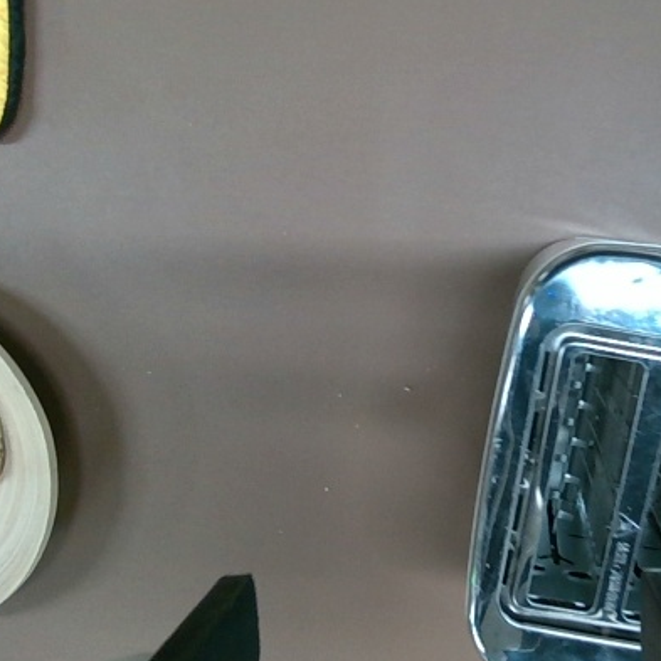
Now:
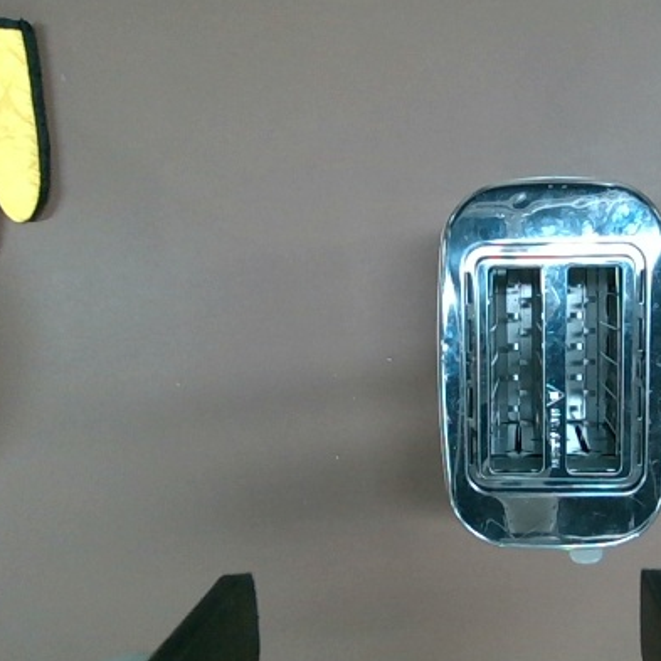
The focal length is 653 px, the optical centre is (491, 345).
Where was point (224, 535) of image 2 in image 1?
[180, 552]
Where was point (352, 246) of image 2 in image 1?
[385, 247]
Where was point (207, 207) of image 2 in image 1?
[215, 167]
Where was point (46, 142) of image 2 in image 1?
[21, 46]
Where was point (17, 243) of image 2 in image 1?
out of view
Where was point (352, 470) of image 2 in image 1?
[341, 506]
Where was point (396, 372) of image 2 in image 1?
[412, 405]
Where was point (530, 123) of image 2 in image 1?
[630, 139]
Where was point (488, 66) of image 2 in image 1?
[593, 57]
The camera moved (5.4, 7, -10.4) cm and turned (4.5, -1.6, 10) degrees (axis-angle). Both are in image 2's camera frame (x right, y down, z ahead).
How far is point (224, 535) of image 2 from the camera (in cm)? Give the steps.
In image 1: (180, 552)
Lens distortion: small
Without the rotation = (180, 552) rotated by (-4.5, 1.6, -10) degrees = (238, 658)
Shift in y = 658 - 535 = 123 px
Pixels from centre = 658 - 345 = 313 px
Depth = (focal length * move down - pixels from centre * move ahead) / shift = (653 * 7 - 313 * (-10.4)) / 123 = (4571 - (-3255.2)) / 123 = 7826.2 / 123 = 63.6 cm
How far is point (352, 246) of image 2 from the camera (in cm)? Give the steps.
In image 1: (385, 247)
Lens distortion: small
Without the rotation = (385, 247) rotated by (-4.5, 1.6, -10) degrees = (394, 317)
Shift in y = 317 - 246 = 71 px
Pixels from centre = 317 - 345 = -28 px
Depth = (focal length * move down - pixels from centre * move ahead) / shift = (653 * 7 - (-28) * (-10.4)) / 71 = (4571 - 291.2) / 71 = 4279.8 / 71 = 60.3 cm
